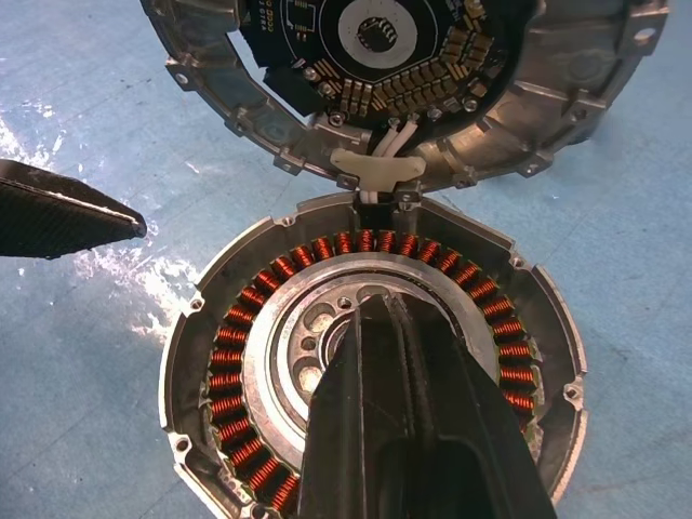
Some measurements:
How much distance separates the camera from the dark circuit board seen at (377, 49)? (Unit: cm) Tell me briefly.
The depth of the dark circuit board seen at (377, 49) is 9.0 centimetres.

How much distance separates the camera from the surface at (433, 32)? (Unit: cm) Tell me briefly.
The depth of the surface at (433, 32) is 8.4 centimetres.

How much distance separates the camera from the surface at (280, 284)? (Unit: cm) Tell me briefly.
The depth of the surface at (280, 284) is 12.2 centimetres.

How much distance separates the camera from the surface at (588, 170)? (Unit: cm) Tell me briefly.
The depth of the surface at (588, 170) is 17.2 centimetres.

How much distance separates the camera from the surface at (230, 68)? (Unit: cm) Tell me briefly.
The depth of the surface at (230, 68) is 9.8 centimetres.

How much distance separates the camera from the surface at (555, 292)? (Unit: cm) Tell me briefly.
The depth of the surface at (555, 292) is 10.5 centimetres.

